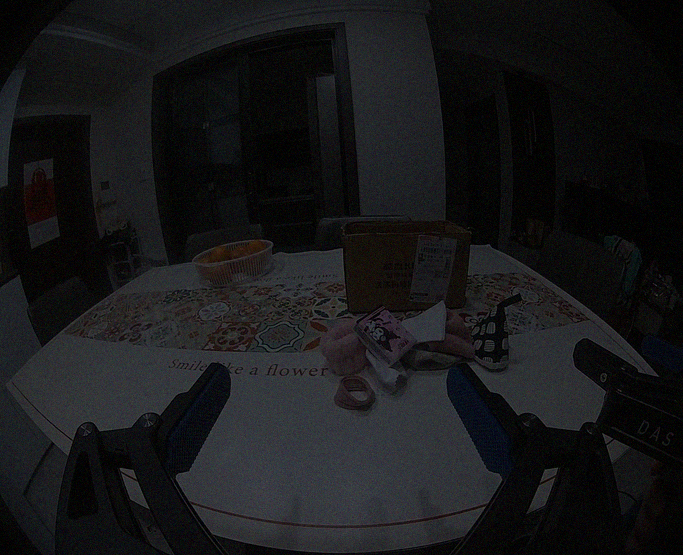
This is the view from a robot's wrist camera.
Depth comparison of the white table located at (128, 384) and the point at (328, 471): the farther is the white table located at (128, 384).
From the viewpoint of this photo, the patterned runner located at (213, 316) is 20.5 in away.
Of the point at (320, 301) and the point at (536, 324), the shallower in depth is the point at (536, 324).
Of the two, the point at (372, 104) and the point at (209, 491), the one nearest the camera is the point at (209, 491).
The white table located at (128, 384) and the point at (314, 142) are 72.9 in apart.
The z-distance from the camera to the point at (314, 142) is 66.3 in.
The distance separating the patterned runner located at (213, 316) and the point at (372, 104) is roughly 60.7 in.
